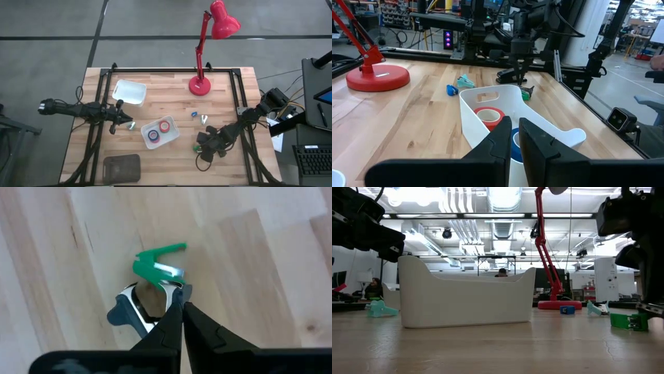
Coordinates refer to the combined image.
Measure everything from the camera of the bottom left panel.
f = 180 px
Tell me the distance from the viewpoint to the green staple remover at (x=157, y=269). ~12.9 centimeters
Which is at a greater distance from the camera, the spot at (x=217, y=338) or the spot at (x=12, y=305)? The spot at (x=12, y=305)
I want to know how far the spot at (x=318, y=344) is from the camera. ~12.2 centimeters
